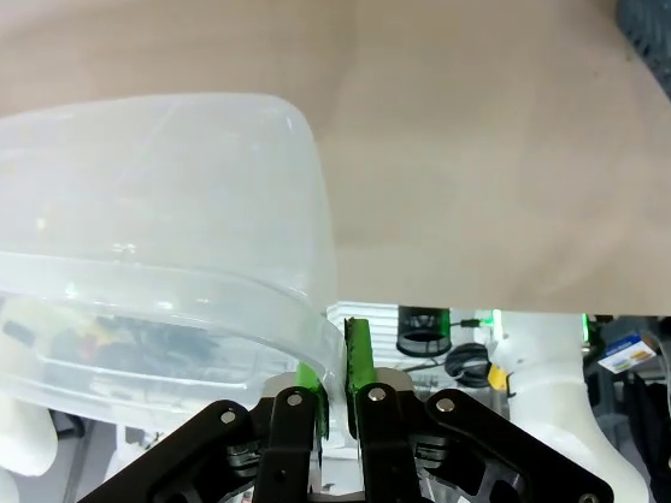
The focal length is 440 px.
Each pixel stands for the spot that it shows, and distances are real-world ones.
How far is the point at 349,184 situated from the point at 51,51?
0.242 meters

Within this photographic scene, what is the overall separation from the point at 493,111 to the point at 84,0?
26.9 centimetres

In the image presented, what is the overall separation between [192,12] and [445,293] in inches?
12.76

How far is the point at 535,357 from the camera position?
509 millimetres

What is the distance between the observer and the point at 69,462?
2489mm

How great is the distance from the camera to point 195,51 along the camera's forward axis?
241 mm

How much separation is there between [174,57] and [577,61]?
0.248 meters

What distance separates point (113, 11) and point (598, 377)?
2677 mm

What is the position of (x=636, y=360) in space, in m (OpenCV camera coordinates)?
(1.158, 0.419, 1.369)

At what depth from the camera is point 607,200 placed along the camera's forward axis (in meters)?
0.298

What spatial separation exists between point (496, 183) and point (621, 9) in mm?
154

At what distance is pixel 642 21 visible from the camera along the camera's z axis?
163mm

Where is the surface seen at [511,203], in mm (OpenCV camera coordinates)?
(134, -36, 314)

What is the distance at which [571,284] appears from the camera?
0.385 metres

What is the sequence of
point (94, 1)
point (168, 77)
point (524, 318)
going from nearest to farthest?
point (94, 1) → point (168, 77) → point (524, 318)

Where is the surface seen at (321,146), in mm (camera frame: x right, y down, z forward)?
(-10, -72, 293)

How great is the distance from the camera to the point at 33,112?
0.279m

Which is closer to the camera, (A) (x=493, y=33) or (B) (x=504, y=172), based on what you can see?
(A) (x=493, y=33)

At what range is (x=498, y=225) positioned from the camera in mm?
334

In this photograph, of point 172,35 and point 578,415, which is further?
point 578,415

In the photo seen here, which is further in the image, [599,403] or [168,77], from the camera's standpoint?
[599,403]

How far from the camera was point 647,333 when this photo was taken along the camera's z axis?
1.311 meters

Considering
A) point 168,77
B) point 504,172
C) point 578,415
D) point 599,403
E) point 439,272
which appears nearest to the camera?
point 168,77
